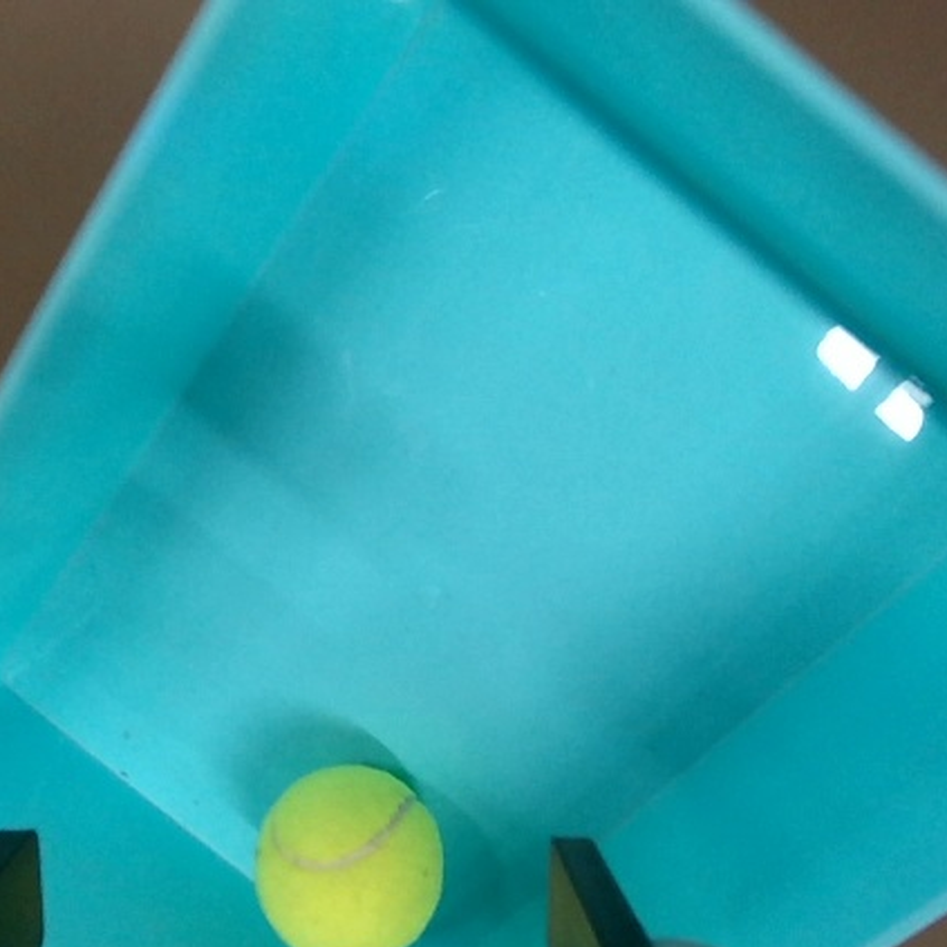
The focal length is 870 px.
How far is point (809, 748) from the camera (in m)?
0.254
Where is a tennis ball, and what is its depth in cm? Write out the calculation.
Location: (350, 849)
Edges: (256, 867), (442, 867)
Apparent size = 442 - 256 = 186 px
Actual size ≈ 6.2 cm
Depth = focal length × actual size / apparent size = 870 × 6.2 / 186 = 29.0 cm
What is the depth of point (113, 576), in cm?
32.2
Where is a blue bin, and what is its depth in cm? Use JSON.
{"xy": [516, 408], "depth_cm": 27.3}
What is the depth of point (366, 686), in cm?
31.5
